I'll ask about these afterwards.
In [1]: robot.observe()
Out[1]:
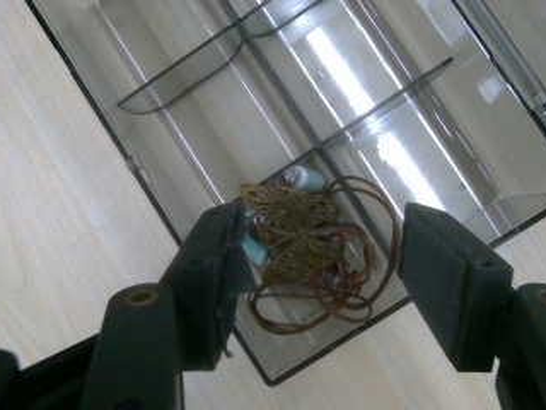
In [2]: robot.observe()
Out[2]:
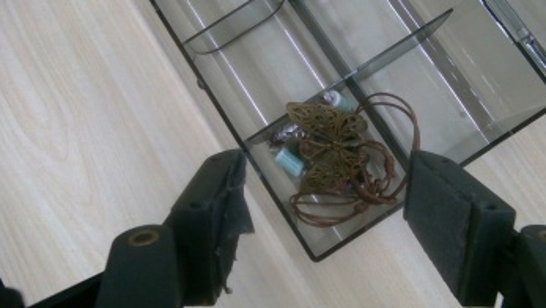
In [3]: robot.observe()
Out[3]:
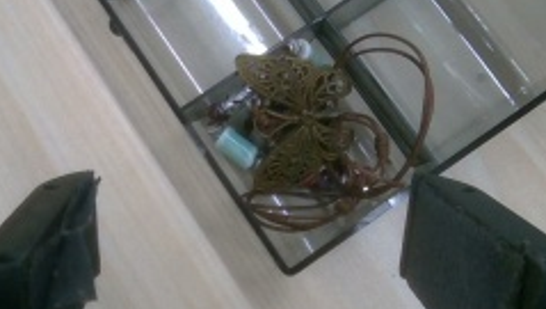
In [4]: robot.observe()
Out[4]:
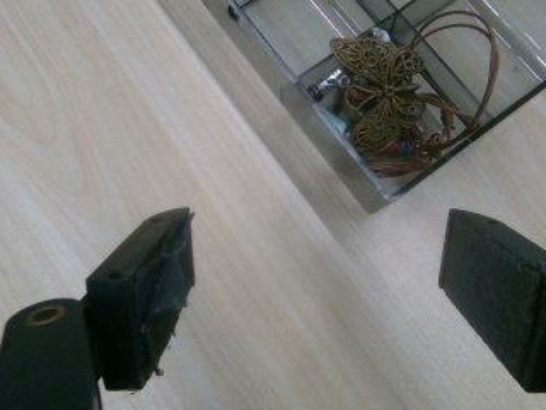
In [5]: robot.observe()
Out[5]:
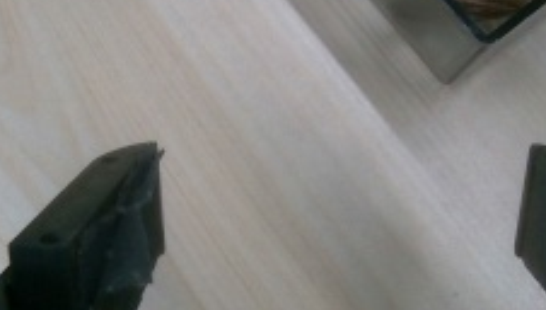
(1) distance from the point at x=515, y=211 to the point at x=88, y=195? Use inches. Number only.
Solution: 4.6
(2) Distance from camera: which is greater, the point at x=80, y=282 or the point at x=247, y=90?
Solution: point at x=247, y=90
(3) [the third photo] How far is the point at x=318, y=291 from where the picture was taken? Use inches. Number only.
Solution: 7.2
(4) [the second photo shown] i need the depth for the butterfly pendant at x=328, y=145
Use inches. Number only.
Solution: 6.5
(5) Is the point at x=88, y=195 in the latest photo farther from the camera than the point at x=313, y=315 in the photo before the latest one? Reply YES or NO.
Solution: NO
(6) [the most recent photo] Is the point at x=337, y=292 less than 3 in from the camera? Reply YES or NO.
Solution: NO
